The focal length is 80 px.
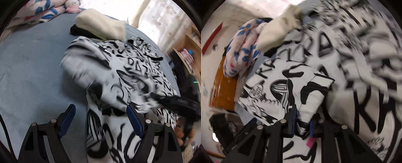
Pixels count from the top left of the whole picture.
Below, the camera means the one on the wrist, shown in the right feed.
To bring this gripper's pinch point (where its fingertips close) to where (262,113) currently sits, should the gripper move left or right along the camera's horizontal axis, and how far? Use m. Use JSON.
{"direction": "left", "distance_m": 0.092}

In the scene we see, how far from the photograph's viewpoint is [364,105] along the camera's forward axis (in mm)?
93

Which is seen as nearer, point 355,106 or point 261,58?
point 355,106

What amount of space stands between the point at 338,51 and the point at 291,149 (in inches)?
10.00

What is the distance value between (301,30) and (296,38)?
1.53 inches

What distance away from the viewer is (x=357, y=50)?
0.374 feet

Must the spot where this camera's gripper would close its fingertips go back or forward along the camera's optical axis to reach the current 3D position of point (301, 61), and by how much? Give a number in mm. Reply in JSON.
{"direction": "forward", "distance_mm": 78}

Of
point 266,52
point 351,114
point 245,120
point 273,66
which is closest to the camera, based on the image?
point 351,114

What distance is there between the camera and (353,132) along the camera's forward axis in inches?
2.13

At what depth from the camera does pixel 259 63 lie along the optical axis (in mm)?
535

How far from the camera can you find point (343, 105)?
0.113 metres

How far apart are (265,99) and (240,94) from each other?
846 millimetres

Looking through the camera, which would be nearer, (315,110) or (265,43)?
(315,110)

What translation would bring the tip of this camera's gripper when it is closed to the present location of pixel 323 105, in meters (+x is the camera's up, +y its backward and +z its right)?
(0.003, -0.003, 0.039)

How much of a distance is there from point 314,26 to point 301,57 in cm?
15.9

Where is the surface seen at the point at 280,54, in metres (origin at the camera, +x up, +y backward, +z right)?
(0.121, -0.268, -0.082)

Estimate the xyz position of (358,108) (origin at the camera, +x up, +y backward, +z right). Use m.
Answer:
(-0.036, -0.097, 0.094)

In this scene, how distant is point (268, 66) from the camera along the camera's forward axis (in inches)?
7.94

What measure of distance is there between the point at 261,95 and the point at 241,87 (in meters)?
0.883

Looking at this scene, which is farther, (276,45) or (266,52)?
(266,52)

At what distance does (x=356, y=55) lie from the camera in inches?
4.48

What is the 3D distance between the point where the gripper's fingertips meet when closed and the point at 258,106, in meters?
0.106

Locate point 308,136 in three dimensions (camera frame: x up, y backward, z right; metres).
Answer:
(-0.100, -0.128, 0.014)

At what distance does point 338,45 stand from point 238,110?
1106 millimetres

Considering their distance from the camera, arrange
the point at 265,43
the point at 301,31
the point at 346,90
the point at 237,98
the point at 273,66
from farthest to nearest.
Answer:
the point at 237,98
the point at 265,43
the point at 301,31
the point at 273,66
the point at 346,90

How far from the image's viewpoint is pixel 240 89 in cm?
73.4

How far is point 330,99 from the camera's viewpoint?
0.424 feet
